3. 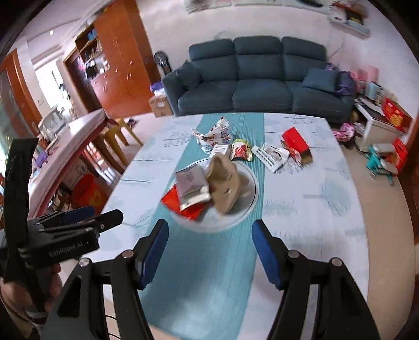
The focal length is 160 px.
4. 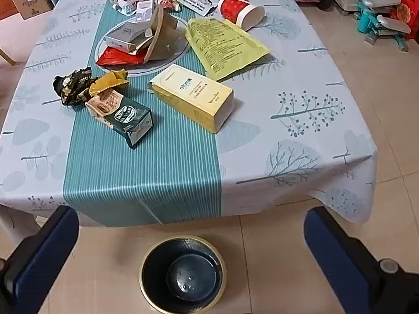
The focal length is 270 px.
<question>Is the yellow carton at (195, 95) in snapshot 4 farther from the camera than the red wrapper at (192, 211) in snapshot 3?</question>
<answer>Yes.</answer>
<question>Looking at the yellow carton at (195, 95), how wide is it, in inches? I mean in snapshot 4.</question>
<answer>2.5 inches.</answer>
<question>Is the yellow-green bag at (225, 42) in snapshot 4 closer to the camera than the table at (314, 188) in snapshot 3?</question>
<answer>No.</answer>
